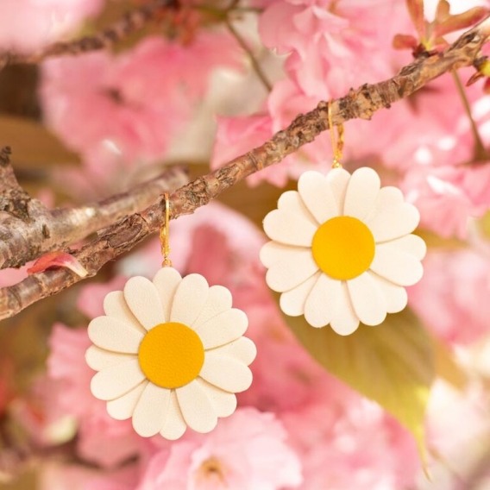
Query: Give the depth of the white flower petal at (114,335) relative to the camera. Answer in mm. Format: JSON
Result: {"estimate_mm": 242}
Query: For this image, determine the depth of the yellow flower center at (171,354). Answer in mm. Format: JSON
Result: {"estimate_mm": 244}
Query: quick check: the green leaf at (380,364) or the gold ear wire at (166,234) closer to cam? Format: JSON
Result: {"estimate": "gold ear wire"}
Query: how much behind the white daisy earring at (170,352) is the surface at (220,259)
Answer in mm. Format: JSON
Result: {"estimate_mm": 152}
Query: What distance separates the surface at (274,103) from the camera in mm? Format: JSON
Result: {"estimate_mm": 285}
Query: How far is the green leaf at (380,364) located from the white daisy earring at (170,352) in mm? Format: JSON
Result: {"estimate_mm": 102}
